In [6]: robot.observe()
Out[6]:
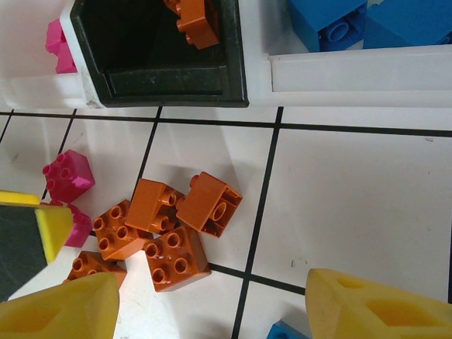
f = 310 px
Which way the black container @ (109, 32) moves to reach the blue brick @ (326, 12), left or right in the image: right.
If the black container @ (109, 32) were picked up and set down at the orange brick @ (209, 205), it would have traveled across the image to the right.
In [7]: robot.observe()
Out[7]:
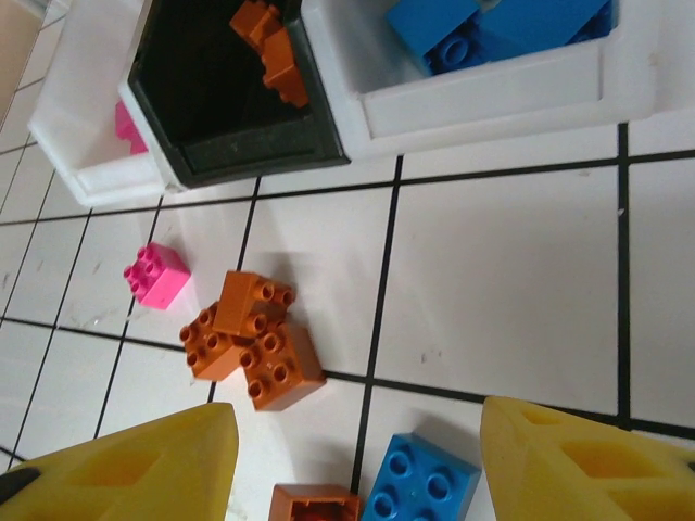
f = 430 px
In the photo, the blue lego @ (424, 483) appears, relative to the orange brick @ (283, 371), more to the right.
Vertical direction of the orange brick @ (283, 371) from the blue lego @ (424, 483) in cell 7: up
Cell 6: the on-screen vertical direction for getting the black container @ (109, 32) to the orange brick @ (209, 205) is down
